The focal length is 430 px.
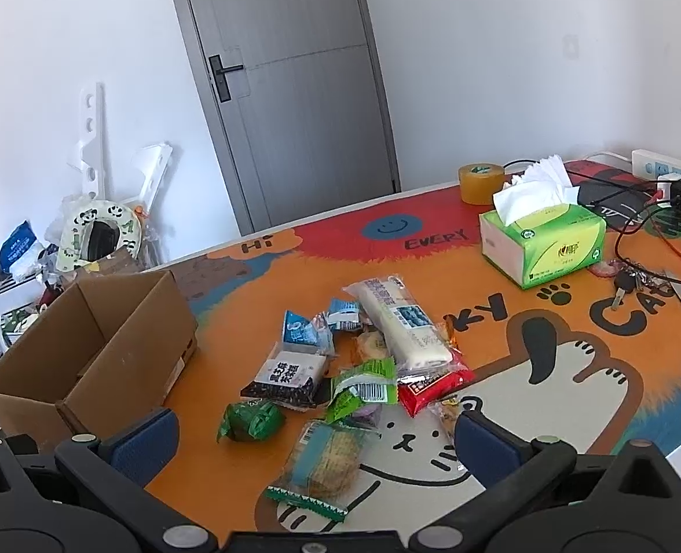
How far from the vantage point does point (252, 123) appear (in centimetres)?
193.7

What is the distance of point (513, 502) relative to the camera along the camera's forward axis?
6.4 cm

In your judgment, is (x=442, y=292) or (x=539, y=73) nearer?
(x=442, y=292)

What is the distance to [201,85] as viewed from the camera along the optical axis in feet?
5.87

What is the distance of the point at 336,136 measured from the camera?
2075 mm

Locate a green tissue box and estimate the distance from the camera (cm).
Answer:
[542,246], 42.9 cm

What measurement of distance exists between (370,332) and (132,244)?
161.1 centimetres

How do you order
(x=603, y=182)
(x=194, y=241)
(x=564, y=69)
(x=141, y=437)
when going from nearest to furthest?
(x=141, y=437) → (x=603, y=182) → (x=564, y=69) → (x=194, y=241)

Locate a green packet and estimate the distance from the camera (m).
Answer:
[253, 420], 0.322 m

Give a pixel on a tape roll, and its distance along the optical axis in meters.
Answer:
(482, 182), 0.661 meters

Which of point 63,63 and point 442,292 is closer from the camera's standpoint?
point 442,292

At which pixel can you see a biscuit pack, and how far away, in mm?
(325, 463), 284 mm

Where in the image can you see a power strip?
(673,171)

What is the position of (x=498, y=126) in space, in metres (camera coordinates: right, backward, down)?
(0.478, -1.194, -0.455)

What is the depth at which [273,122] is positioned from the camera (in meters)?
1.96

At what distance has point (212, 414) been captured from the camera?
37.8 cm

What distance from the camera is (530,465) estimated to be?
0.251ft

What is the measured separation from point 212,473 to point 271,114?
188.3 centimetres

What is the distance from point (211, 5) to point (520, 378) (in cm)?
198.5

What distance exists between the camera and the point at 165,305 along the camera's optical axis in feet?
1.35

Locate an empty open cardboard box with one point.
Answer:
[88, 356]

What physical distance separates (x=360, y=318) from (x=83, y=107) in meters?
1.89

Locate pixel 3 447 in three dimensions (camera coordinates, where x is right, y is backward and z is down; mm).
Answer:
(-72, -66, 35)
